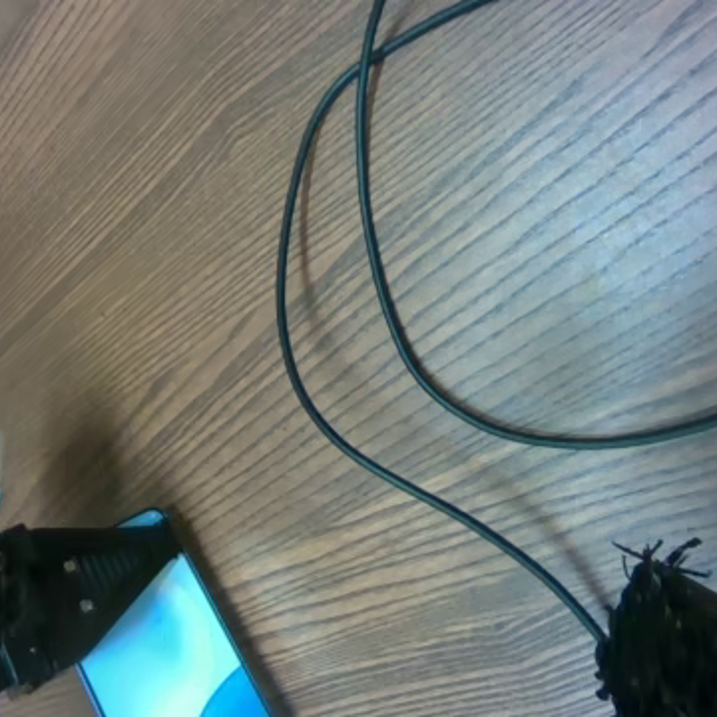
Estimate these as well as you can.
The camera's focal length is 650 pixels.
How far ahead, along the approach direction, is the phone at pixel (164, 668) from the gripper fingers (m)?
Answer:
0.175 m.
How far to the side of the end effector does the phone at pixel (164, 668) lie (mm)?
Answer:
83 mm left.
